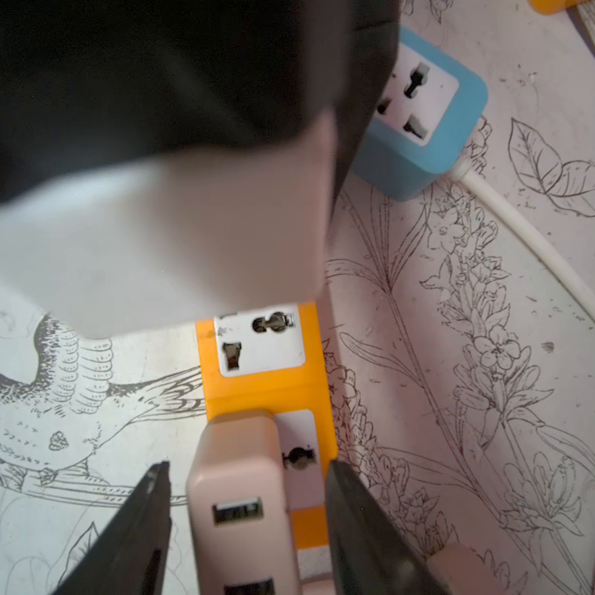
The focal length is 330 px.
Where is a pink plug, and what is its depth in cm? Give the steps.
Position in the image: (233, 489)
Edges: (189, 514), (287, 501)
Apparent size = sqrt((287 - 189)**2 + (514 - 501)**2) = 99 px
Real size ~ 2.4 cm
Distance = focal length * real size / apparent size = 330 * 2.4 / 99 = 8.0 cm
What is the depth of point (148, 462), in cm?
15.6
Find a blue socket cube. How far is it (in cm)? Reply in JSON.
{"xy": [419, 112], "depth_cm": 14.4}
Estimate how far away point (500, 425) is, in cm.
16.5
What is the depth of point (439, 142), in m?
0.144
